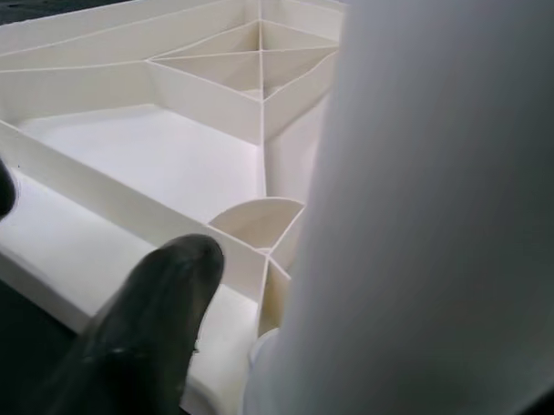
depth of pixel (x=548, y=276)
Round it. 8 centimetres
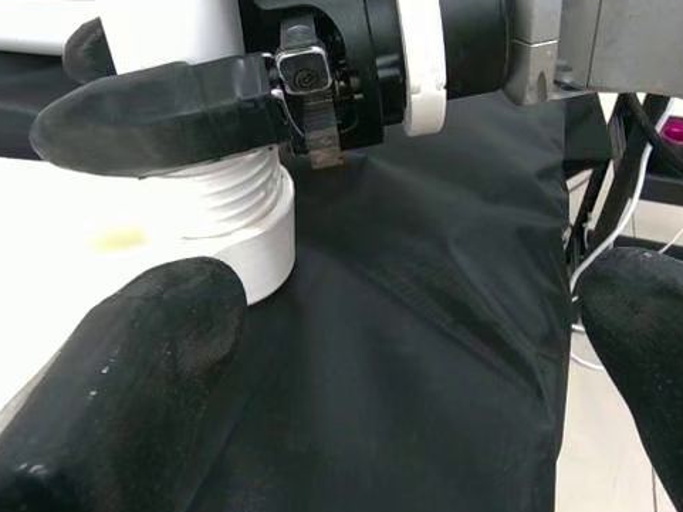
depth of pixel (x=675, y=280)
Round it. 8 centimetres
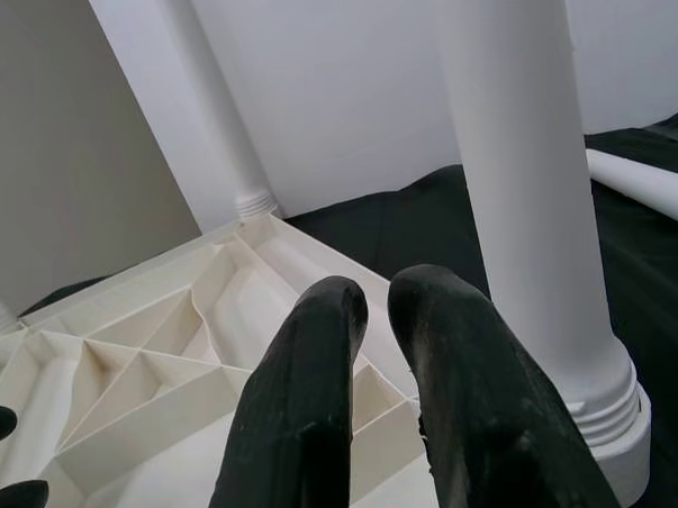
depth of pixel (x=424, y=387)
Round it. 8 centimetres
